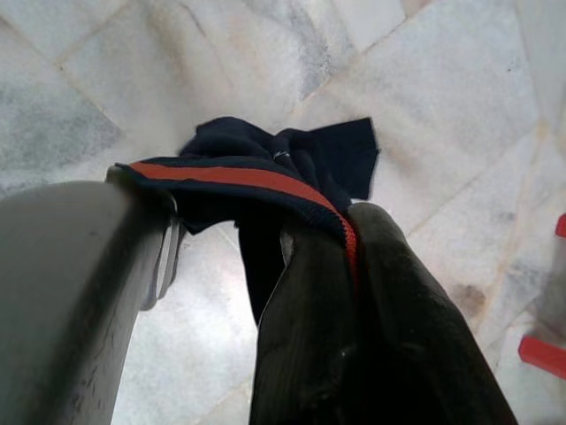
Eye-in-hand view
The spot at (142,381) sits 0.625 m from the camera.
Of the spot at (369,54) and the spot at (50,316), the one in front from the camera's view is the spot at (50,316).
Relative to the camera, the spot at (143,15) sits at a depth of 0.502 m.
Of the spot at (449,243) and the spot at (191,73), the one nearer the lens is the spot at (191,73).
The spot at (529,315) has a depth from the camera of 0.847 m.
